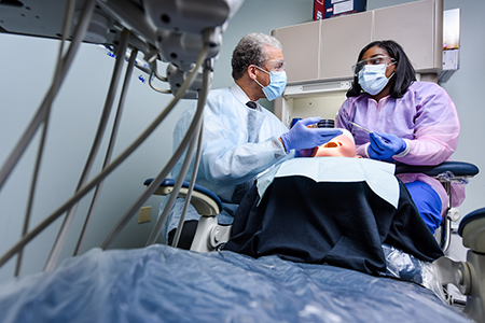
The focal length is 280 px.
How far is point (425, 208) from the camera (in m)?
1.009
